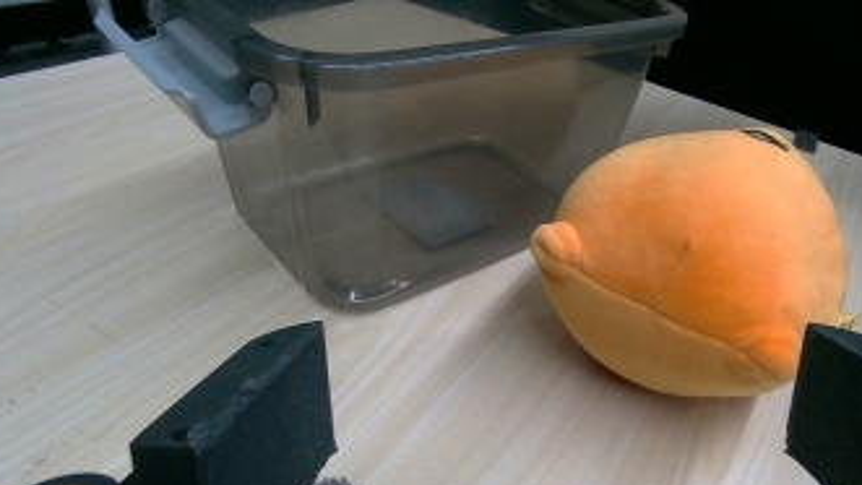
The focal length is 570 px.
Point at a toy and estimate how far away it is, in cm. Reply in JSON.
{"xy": [694, 267], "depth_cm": 20.7}
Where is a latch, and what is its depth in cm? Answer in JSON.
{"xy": [188, 71], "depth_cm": 19.9}
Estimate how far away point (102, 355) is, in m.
0.24
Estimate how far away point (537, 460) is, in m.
0.23
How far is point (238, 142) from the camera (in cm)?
26.6
